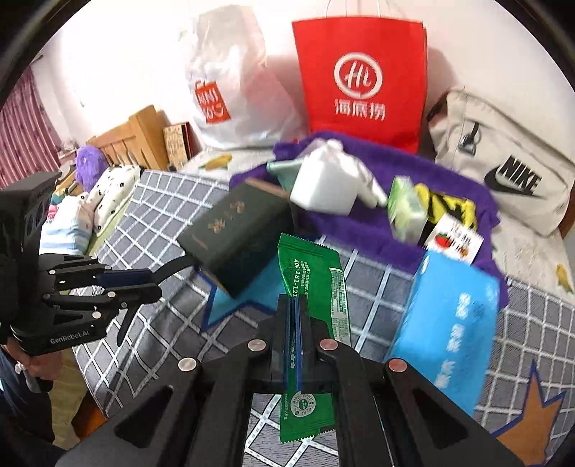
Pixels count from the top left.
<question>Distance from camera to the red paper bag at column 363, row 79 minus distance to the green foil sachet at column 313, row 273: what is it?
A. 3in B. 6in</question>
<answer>B.</answer>
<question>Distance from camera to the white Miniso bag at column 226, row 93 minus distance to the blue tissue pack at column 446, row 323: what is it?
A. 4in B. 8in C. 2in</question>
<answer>B.</answer>
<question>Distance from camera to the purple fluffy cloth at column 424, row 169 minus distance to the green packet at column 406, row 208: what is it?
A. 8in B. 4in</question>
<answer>B.</answer>
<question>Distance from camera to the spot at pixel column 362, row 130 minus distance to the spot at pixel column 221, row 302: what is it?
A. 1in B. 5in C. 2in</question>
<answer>B.</answer>
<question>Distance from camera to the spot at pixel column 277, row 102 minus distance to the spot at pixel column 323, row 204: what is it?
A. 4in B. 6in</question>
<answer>B.</answer>
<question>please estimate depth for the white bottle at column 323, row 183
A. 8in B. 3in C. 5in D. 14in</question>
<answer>A.</answer>
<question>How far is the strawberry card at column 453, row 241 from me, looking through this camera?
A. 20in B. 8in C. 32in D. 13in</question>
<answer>B.</answer>
